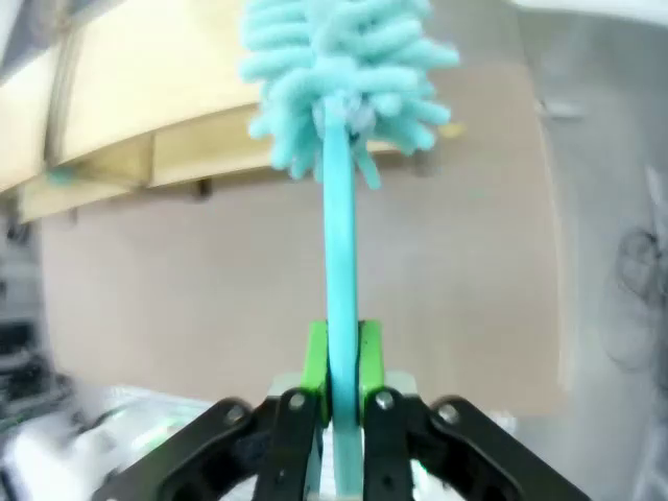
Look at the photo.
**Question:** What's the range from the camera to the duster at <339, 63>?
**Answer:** approx. 0.118 m

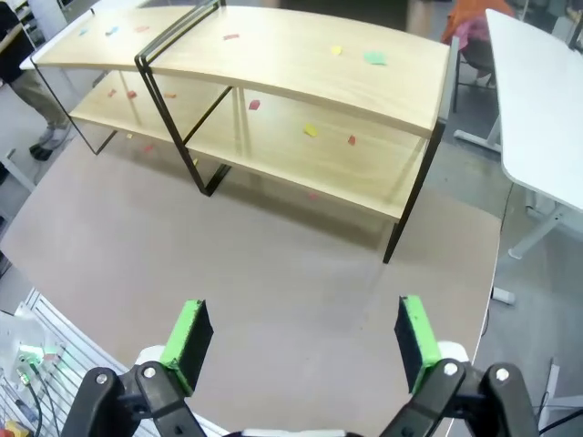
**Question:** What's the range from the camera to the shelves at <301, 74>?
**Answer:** approx. 0.362 m

